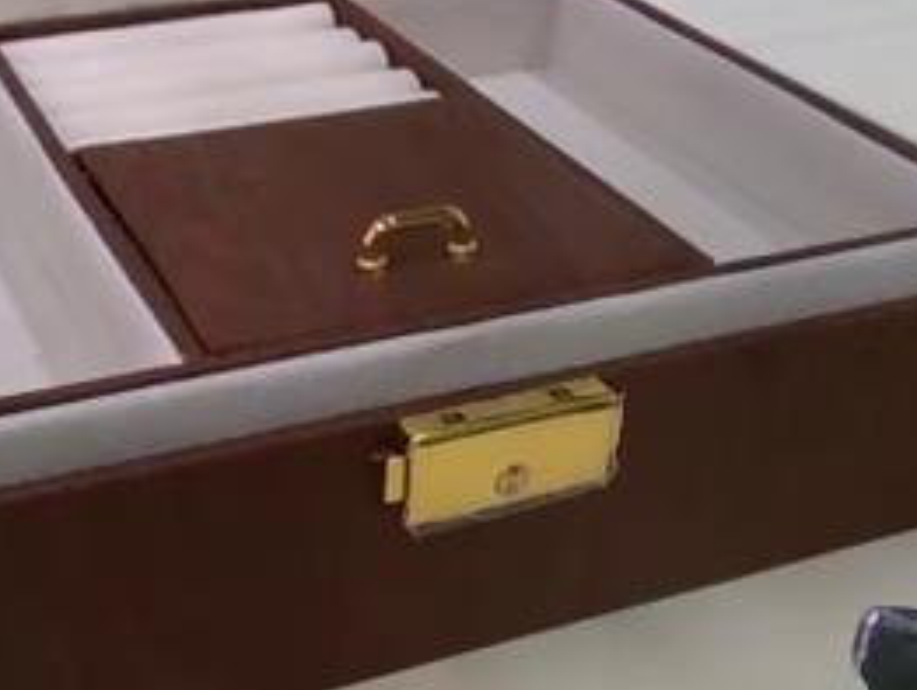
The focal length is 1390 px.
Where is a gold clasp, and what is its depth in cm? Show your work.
Location: (502, 457)
Edge pixels: (383, 484), (620, 422)
Apparent span = √((620 - 383)² + (484 - 422)²) = 245 px
Real span ≈ 3.7 cm
Distance from the camera = focal length × real span / apparent span = 1390 × 3.7 / 245 = 21.0 cm
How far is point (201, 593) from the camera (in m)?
0.20
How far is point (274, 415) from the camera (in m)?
0.19
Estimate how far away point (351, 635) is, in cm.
21.2
